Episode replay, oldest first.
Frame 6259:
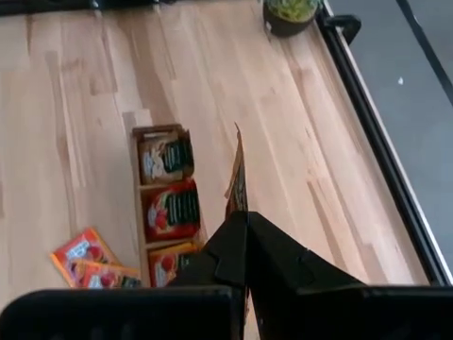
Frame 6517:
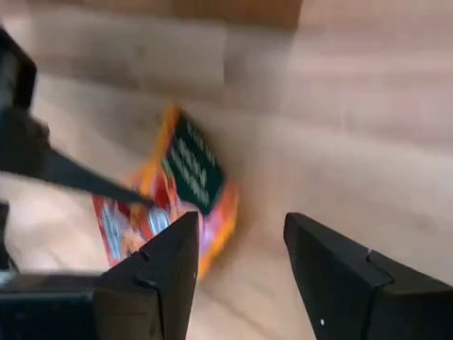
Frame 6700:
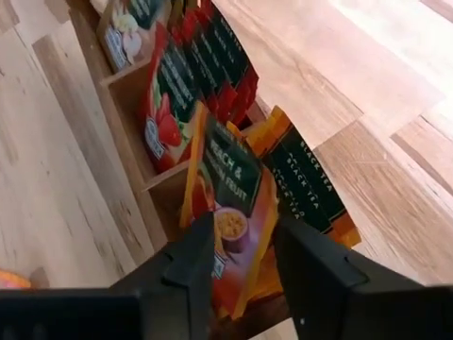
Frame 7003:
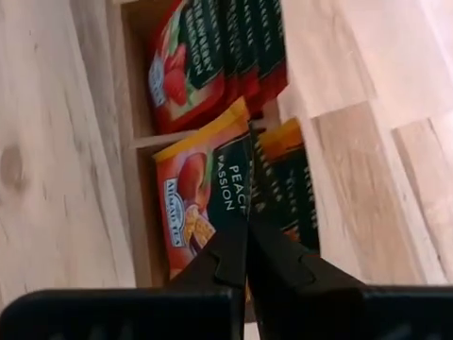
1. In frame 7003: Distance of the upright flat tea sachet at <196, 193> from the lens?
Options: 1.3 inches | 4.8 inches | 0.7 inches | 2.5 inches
4.8 inches
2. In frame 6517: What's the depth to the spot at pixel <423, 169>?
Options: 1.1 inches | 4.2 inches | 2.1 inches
4.2 inches
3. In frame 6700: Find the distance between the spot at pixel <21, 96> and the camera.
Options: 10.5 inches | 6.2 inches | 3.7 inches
10.5 inches
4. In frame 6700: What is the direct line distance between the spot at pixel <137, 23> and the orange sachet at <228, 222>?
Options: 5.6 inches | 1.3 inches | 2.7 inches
5.6 inches
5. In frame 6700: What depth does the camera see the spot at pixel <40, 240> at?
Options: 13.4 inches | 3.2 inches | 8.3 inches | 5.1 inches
8.3 inches
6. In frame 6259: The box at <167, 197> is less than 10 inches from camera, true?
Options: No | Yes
No
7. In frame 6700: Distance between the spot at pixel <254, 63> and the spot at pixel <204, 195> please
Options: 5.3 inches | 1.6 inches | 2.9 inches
5.3 inches
